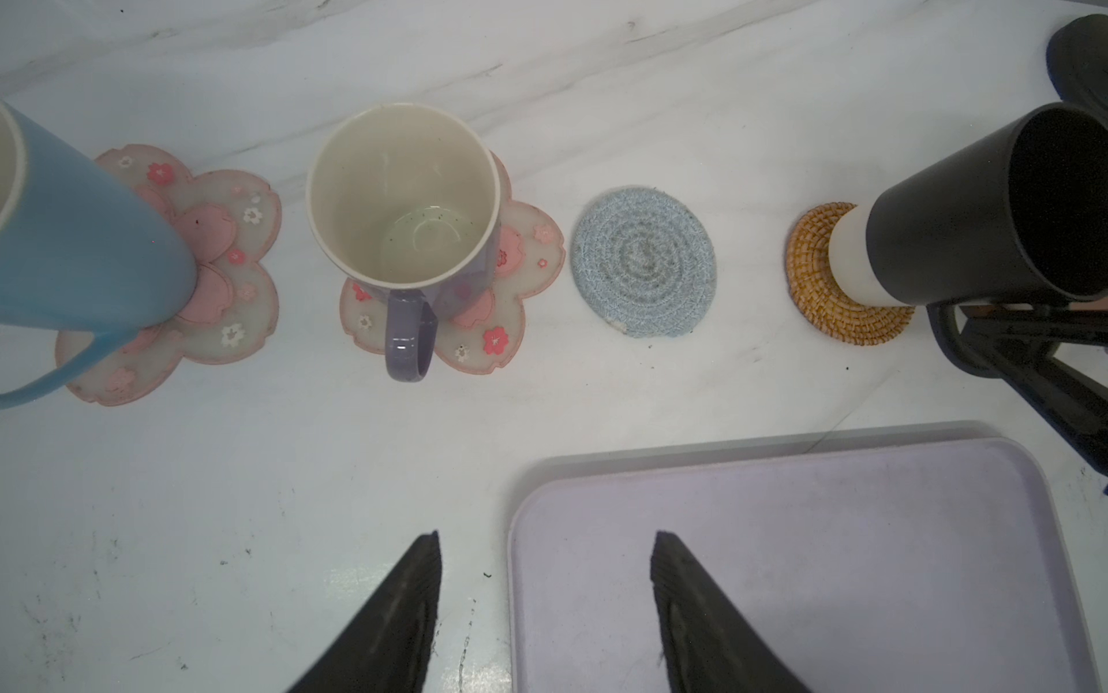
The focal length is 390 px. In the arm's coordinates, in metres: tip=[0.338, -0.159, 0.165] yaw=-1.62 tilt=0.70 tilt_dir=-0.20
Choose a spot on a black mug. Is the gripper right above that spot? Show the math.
Black mug: at (970, 221)
Where the gripper would land: (517, 479)
Offset right in the picture ≈ 0.214 m
Offset up in the picture ≈ 0.122 m
Picture right, in the arm's axes = (cos(yaw), sin(yaw)) = (cos(-1.62), sin(-1.62)) = (-0.049, -0.999)
Picture up, in the arm's axes = (-sin(yaw), cos(yaw)) = (0.999, -0.049)
Move = offset right × picture right + offset up × picture up = 0.214 × (-0.049, -0.999) + 0.122 × (0.999, -0.049) = (0.111, -0.220) m
Target = tip + move = (0.338, -0.159) + (0.111, -0.220) = (0.449, -0.379) m
Length of the move = √(0.111² + (-0.220)²) = 0.246 m
Lined up (within 0.02 m)? 0.246 ≥ 0.02, so no
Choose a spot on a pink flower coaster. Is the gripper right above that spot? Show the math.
Pink flower coaster: at (528, 252)
Where the gripper would land: (517, 479)
Offset right in the picture ≈ 0.005 m
Offset up in the picture ≈ 0.141 m
Picture right, in the arm's axes = (cos(yaw), sin(yaw)) = (cos(-1.62), sin(-1.62)) = (-0.049, -0.999)
Picture up, in the arm's axes = (-sin(yaw), cos(yaw)) = (0.999, -0.049)
Move = offset right × picture right + offset up × picture up = 0.005 × (-0.049, -0.999) + 0.141 × (0.999, -0.049) = (0.141, -0.012) m
Target = tip + move = (0.338, -0.159) + (0.141, -0.012) = (0.479, -0.171) m
Length of the move = √(0.141² + (-0.012)²) = 0.142 m
Lined up (within 0.02 m)? 0.142 ≥ 0.02, so no
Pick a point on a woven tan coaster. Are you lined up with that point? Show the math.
Woven tan coaster: at (815, 287)
Where the gripper would land: (517, 479)
Offset right in the picture ≈ 0.220 m
Offset up in the picture ≈ 0.125 m
Picture right, in the arm's axes = (cos(yaw), sin(yaw)) = (cos(-1.62), sin(-1.62)) = (-0.049, -0.999)
Picture up, in the arm's axes = (-sin(yaw), cos(yaw)) = (0.999, -0.049)
Move = offset right × picture right + offset up × picture up = 0.220 × (-0.049, -0.999) + 0.125 × (0.999, -0.049) = (0.114, -0.226) m
Target = tip + move = (0.338, -0.159) + (0.114, -0.226) = (0.452, -0.385) m
Length of the move = √(0.114² + (-0.226)²) = 0.253 m
Lined up (within 0.02 m)? 0.253 ≥ 0.02, so no
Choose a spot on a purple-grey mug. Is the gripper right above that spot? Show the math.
Purple-grey mug: at (404, 198)
Where the gripper would land: (517, 479)
Offset right in the picture ≈ -0.075 m
Offset up in the picture ≈ 0.163 m
Picture right, in the arm's axes = (cos(yaw), sin(yaw)) = (cos(-1.62), sin(-1.62)) = (-0.049, -0.999)
Picture up, in the arm's axes = (-sin(yaw), cos(yaw)) = (0.999, -0.049)
Move = offset right × picture right + offset up × picture up = -0.075 × (-0.049, -0.999) + 0.163 × (0.999, -0.049) = (0.167, 0.067) m
Target = tip + move = (0.338, -0.159) + (0.167, 0.067) = (0.505, -0.092) m
Length of the move = √(0.167² + 0.067²) = 0.180 m
Lined up (within 0.02 m)? 0.180 ≥ 0.02, so no
